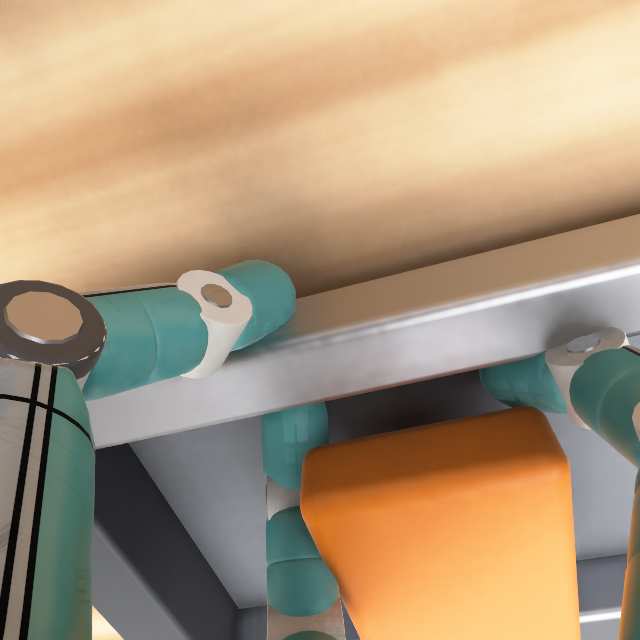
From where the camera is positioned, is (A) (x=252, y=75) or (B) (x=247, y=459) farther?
(B) (x=247, y=459)

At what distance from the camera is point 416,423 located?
0.153 m

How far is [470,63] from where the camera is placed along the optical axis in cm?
11.0

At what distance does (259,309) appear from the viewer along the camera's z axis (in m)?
0.110

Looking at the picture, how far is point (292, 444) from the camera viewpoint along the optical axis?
13.1 cm

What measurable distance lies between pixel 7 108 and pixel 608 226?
0.139m

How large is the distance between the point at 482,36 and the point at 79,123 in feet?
0.298

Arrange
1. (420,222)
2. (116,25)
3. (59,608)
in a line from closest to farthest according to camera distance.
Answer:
1. (59,608)
2. (116,25)
3. (420,222)

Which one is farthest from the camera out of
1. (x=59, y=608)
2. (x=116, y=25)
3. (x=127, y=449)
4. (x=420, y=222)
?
(x=127, y=449)

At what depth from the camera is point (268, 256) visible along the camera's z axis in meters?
0.134

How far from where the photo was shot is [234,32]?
0.353 feet

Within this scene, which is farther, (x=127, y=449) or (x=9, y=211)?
(x=127, y=449)

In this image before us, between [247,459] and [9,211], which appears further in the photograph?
[247,459]

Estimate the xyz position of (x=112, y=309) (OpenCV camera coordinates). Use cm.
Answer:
(-3.4, -0.2, 8.4)

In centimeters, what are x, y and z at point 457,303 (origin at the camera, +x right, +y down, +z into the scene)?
(2.9, -0.4, 11.0)

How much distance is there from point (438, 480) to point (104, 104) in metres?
0.111

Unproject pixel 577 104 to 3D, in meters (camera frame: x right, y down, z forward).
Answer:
(0.057, -0.047, 0.113)

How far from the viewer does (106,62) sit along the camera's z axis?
0.365 feet

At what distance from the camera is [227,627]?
19.4 centimetres

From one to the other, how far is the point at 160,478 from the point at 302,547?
6.4cm

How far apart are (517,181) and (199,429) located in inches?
4.41

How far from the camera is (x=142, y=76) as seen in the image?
11.3 cm

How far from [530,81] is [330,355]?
0.242 ft
